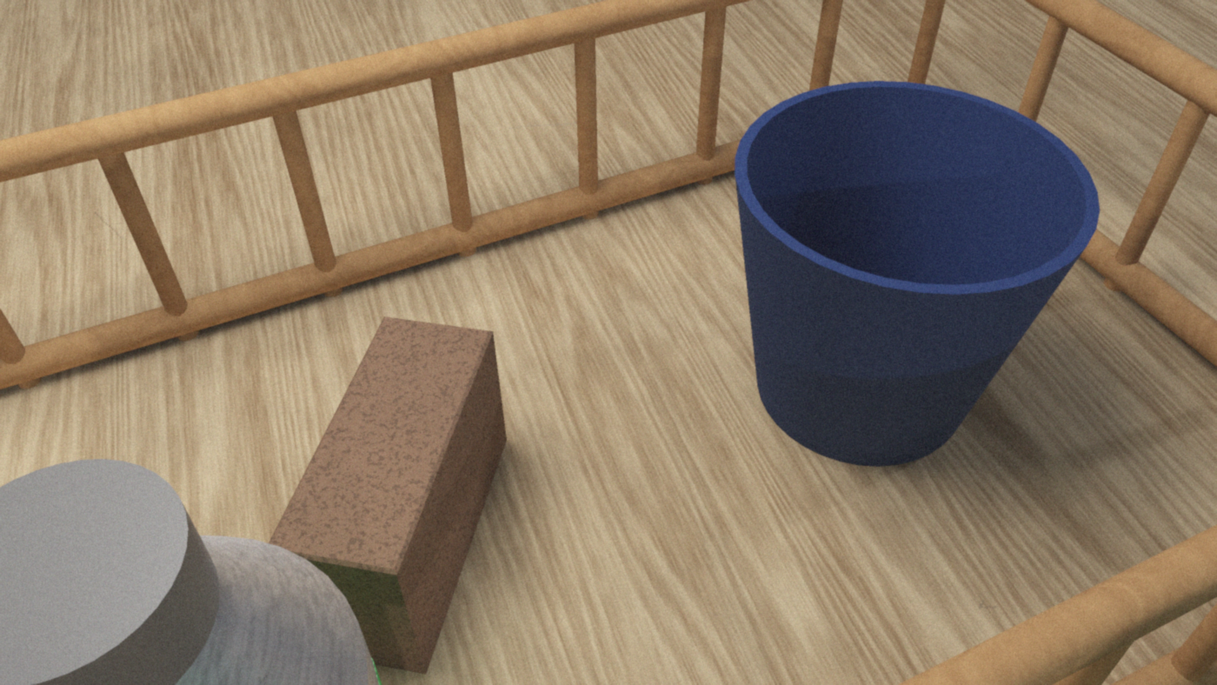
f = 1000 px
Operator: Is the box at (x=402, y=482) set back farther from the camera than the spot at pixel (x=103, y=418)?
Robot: no
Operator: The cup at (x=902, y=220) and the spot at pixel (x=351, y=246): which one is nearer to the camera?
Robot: The cup at (x=902, y=220) is nearer the lens.
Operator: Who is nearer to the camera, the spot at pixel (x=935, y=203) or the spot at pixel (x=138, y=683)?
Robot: It's the spot at pixel (x=138, y=683).
